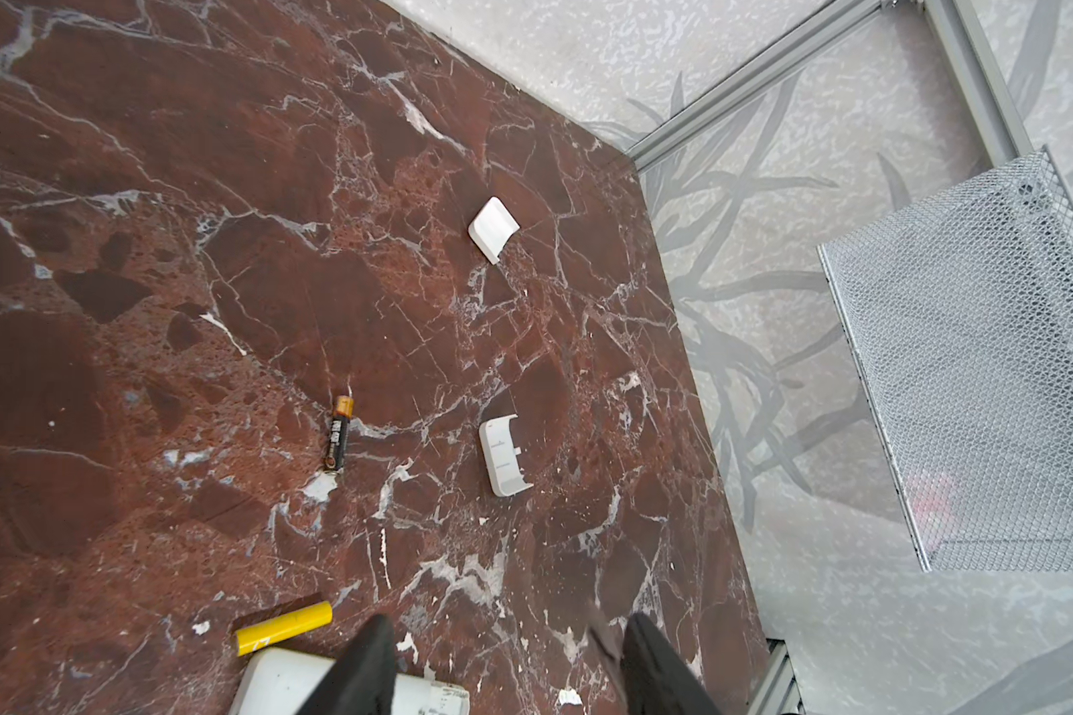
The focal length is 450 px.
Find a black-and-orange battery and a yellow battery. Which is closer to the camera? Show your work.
Black-and-orange battery: at (335, 450), depth ≈ 25.5 cm
Yellow battery: at (309, 618), depth ≈ 22.4 cm
Depths: 22.4 < 25.5
Answer: yellow battery
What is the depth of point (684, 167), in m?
0.708
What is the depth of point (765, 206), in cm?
64.0
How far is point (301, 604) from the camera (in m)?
0.231
